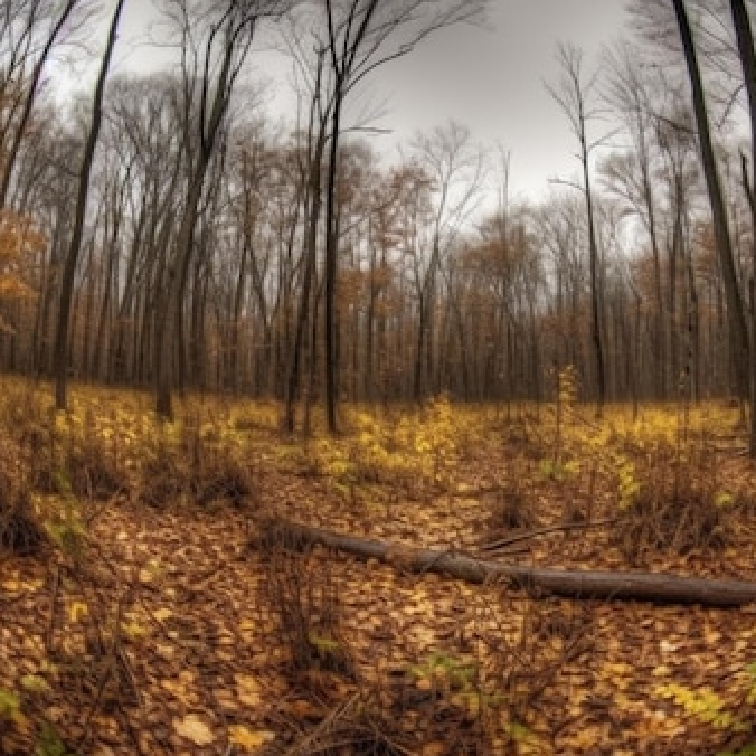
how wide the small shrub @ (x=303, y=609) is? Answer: Roughly 0.35 m.
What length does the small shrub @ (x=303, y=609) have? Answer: Roughly 0.72 m.
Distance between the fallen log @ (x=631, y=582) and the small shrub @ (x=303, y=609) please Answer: Roughly 2.09 m.
